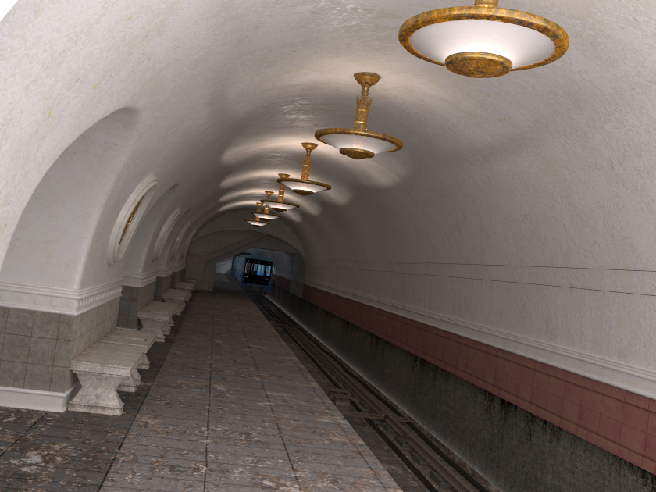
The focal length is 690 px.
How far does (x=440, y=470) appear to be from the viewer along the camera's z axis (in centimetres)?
1015

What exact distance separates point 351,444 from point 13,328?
11.9 ft

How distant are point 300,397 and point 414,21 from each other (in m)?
6.43

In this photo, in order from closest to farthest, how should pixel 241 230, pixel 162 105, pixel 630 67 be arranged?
pixel 630 67 < pixel 162 105 < pixel 241 230

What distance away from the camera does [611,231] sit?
23.5 ft

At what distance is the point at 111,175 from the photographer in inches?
260

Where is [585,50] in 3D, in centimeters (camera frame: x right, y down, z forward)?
(203, -154, 554)

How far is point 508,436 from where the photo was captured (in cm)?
977

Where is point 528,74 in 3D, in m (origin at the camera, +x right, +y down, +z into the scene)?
(1.83, -1.57, 6.40)

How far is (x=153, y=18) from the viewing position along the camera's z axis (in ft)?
13.5

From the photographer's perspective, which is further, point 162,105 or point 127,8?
point 162,105

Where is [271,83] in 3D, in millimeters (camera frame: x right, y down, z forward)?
(-640, -1838, 7808)

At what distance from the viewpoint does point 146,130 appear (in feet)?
21.0

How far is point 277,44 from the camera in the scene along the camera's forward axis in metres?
6.33

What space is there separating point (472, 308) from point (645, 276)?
187 inches

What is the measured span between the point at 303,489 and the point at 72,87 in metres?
3.51

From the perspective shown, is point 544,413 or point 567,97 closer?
point 567,97

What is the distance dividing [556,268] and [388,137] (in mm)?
2792

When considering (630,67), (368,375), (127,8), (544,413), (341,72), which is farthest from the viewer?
(368,375)

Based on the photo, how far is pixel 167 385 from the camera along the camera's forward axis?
29.3 feet

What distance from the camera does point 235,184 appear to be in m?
18.8

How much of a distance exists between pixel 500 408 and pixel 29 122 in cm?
829

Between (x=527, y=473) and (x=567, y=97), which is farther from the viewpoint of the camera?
(x=527, y=473)
